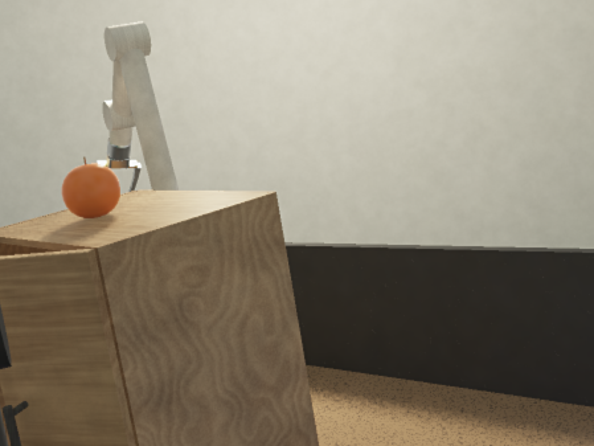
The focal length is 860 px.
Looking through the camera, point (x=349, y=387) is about 1.53 m away.
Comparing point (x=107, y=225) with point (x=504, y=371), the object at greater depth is point (x=504, y=371).
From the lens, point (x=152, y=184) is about 1.61 m away.
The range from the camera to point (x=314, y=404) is 1.48 m.
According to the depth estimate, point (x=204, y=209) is 1.00 m from the camera.
